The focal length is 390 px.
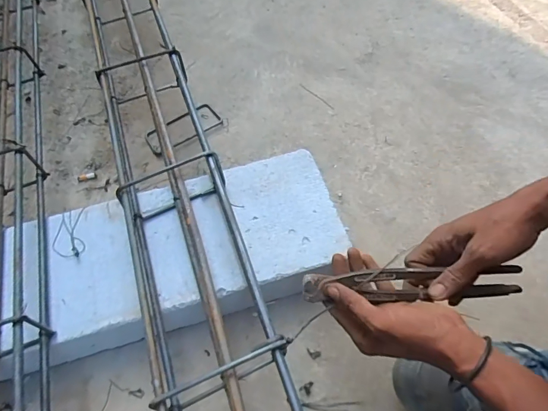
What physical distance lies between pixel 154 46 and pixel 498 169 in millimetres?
750

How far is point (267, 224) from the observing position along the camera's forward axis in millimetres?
544

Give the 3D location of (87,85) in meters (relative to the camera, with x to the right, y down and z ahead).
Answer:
(-0.389, -0.251, 0.814)

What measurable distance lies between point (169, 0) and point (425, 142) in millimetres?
696

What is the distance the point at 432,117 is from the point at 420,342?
1.643 feet

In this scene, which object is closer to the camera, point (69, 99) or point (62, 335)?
point (62, 335)

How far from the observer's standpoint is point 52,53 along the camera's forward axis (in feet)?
2.864

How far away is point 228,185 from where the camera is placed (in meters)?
0.579

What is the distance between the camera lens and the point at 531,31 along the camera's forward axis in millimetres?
827

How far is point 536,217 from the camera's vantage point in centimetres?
36.7

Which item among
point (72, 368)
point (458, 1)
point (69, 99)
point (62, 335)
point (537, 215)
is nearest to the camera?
point (537, 215)

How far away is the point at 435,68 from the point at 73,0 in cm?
88.3

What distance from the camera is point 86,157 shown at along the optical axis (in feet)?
2.366

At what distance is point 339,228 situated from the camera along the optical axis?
0.530m

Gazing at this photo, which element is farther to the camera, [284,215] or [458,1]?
[458,1]

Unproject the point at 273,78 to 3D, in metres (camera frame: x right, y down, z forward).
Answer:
(-0.001, -0.263, 0.804)

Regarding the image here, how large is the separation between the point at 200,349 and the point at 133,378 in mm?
93

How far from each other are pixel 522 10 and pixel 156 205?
89.9 cm

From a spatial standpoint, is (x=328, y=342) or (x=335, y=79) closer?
(x=328, y=342)

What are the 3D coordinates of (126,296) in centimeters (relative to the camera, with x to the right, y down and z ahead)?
(-18.9, 11.7, 49.9)

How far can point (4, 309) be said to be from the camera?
485mm

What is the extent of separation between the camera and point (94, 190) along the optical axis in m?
0.682

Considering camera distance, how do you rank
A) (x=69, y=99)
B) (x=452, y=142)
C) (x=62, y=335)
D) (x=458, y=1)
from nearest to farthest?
(x=62, y=335) → (x=452, y=142) → (x=69, y=99) → (x=458, y=1)
